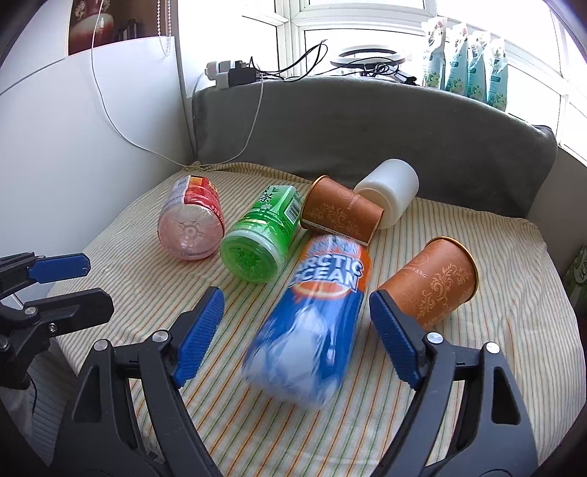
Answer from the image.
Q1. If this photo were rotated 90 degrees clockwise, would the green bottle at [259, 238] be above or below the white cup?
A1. above

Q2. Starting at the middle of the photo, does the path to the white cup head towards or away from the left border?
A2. away from

